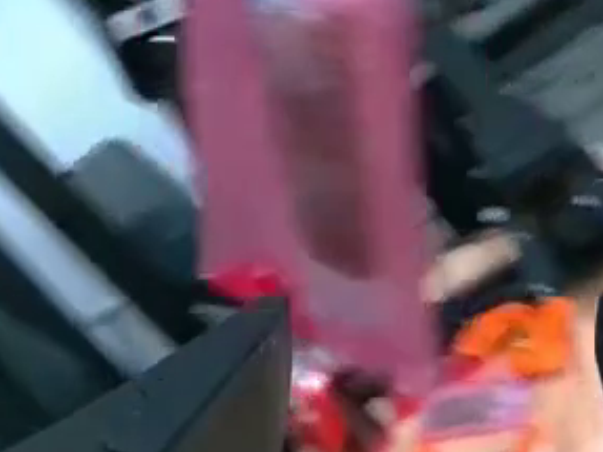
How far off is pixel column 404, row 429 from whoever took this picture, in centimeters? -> 62.7
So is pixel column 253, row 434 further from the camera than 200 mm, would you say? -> no
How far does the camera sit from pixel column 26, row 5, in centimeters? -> 332.3
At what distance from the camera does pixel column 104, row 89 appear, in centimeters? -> 343.3
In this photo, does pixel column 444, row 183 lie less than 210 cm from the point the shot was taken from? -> yes
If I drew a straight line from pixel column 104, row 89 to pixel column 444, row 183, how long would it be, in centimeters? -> 270.5
